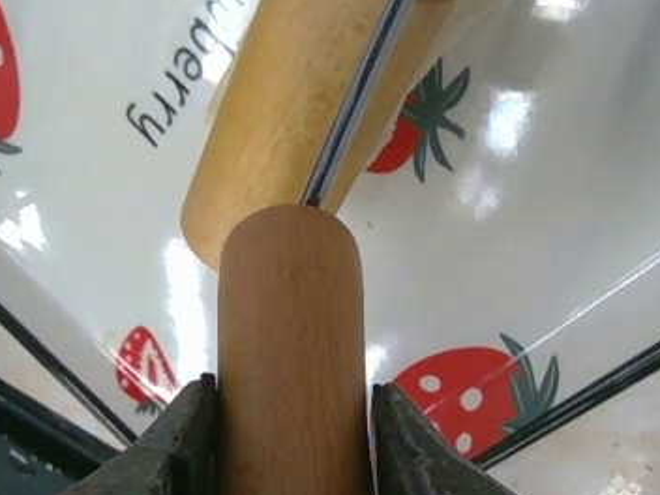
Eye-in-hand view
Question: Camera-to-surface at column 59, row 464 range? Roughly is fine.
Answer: The depth is 0.41 m.

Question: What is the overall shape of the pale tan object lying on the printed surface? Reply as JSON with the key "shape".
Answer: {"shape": "cylindrical"}

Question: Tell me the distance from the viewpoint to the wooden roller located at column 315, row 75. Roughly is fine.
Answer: The wooden roller located at column 315, row 75 sits about 0.18 m away.

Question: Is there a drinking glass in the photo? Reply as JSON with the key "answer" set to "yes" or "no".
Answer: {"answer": "no"}

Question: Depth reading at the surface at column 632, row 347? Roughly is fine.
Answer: 0.24 m from the camera.

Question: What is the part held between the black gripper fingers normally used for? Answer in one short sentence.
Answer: It looks like a handle, which is used for gripping a tool.

